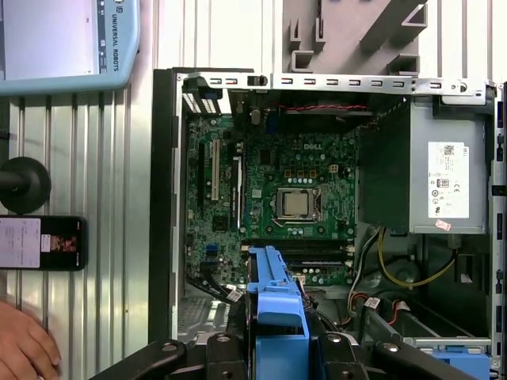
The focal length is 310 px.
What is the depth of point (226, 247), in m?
0.45
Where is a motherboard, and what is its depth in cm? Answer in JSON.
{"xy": [264, 188], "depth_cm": 45.4}
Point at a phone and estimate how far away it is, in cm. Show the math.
Location: (40, 243)
Endpoints: (43, 270), (44, 215)
Size in pixels = √((44 - 43)² + (270 - 215)²) = 55 px
Actual size ≈ 7.9 cm
Distance from the camera = focal length · actual size / size in pixels = 310 · 7.9 / 55 = 44.5 cm
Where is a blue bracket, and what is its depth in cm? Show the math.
Location: (282, 355)
Endpoints: (257, 316), (303, 311)
Size in pixels = √((303 - 257)² + (316 - 311)²) = 46 px
Actual size ≈ 1.9 cm
Distance from the camera = focal length · actual size / size in pixels = 310 · 1.9 / 46 = 12.8 cm
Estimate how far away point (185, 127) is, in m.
0.43
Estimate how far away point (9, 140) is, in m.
0.47
